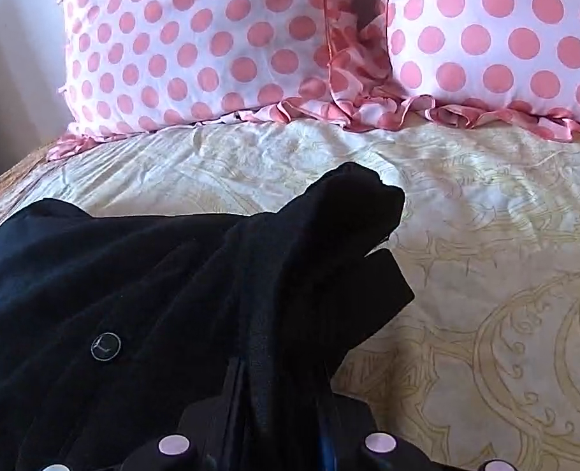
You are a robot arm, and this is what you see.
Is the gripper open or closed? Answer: The gripper looks at least partly closed, with black fabric between its dark fingers.
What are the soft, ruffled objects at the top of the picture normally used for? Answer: Resting your head on
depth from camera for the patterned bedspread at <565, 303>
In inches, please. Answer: 6.0 inches
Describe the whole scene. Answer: A black piece of fabric with a round button-like disc on it lies on a bed, with part of it raised up near the middle of the view. The bed has a cream cover with a swirling pattern, and two white pillows with pink dots and ruffled edges sit at the back. Dark gripper parts with pale round spots show along the bottom edge.
